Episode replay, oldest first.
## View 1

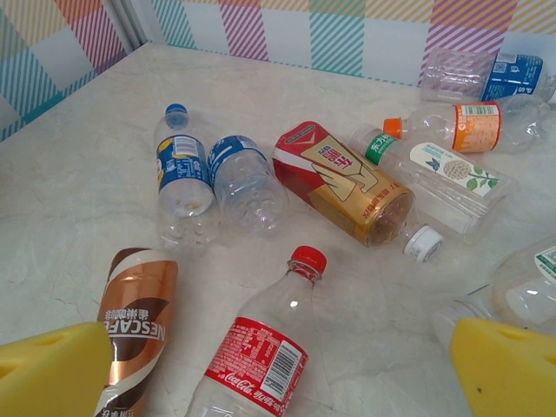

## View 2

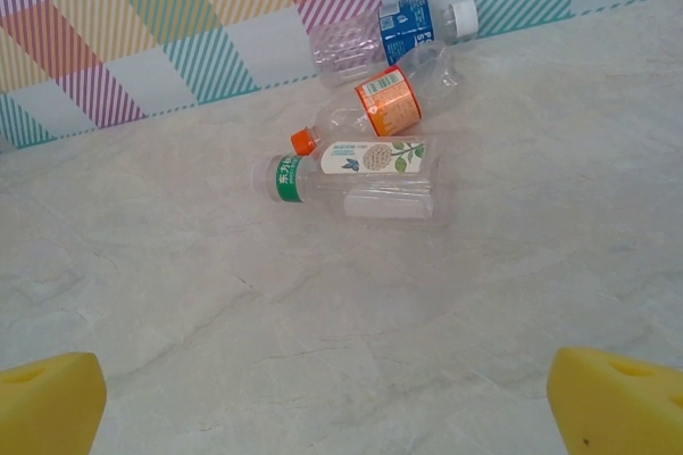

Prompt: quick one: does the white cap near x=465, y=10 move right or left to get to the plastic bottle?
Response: left

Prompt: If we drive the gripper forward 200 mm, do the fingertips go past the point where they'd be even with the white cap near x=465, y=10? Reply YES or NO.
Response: NO

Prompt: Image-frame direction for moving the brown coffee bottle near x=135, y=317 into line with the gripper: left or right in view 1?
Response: right

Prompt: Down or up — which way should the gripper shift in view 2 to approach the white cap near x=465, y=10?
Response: up

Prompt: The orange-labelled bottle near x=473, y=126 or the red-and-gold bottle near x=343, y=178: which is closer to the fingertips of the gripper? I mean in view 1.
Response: red-and-gold bottle

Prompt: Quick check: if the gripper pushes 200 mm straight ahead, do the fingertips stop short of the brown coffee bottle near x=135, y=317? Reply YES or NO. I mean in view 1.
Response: NO

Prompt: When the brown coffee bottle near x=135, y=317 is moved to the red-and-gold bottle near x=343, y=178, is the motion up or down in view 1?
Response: up

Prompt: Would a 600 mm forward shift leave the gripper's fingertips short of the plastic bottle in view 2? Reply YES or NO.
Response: NO

